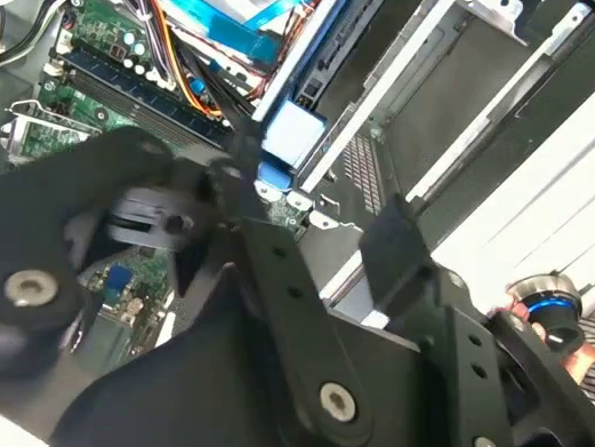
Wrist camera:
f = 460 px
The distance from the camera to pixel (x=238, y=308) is 80 mm.
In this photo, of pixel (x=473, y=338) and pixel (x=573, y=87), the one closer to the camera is pixel (x=473, y=338).
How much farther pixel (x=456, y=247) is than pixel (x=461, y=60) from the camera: 148 mm.
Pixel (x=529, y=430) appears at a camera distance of 93 mm.
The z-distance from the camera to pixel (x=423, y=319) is 102 mm.
